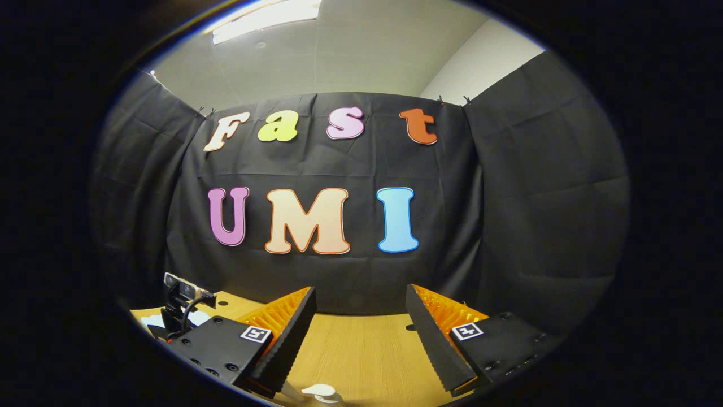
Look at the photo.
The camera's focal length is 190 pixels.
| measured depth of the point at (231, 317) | 48.6 cm |
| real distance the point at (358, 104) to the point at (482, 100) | 79.4 cm |
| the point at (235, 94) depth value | 170.6 cm |
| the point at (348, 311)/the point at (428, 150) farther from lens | the point at (428, 150) |
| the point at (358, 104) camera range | 92.0 cm |
